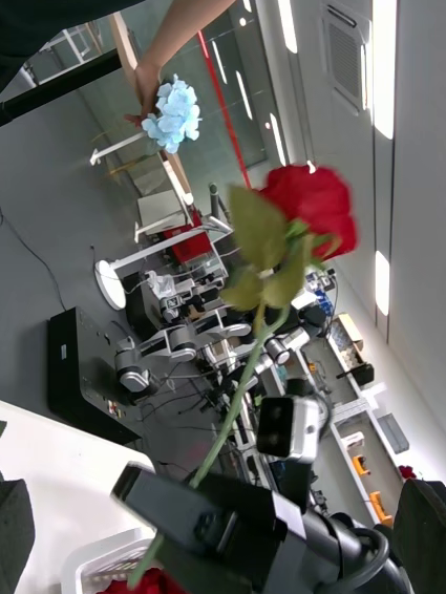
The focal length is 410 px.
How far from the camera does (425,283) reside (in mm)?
4542

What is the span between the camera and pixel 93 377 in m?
2.195

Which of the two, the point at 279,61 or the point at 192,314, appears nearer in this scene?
the point at 192,314

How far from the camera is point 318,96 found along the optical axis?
16.496 ft

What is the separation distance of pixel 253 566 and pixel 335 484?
5850 millimetres

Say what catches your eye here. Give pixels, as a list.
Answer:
- blue bloom (172, 115)
- red flower (314, 206)

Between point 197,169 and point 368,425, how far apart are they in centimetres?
447.5

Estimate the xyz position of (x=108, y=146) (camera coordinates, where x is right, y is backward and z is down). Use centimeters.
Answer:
(-156.0, -553.0, -205.9)

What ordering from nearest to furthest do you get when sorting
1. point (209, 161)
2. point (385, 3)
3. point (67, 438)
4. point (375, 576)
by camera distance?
point (375, 576), point (67, 438), point (385, 3), point (209, 161)

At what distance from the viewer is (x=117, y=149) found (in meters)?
5.661

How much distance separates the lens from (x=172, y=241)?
364.1 cm

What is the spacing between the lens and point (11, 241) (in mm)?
2284

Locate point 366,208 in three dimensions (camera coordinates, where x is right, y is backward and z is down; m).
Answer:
(1.788, -5.126, -1.109)

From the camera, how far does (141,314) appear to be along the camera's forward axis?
144.27 inches

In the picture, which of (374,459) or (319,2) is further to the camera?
(374,459)

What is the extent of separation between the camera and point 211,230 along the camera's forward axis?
11.999 ft

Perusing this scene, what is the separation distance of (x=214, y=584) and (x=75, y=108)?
18.593 feet

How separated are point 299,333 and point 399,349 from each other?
4475 mm
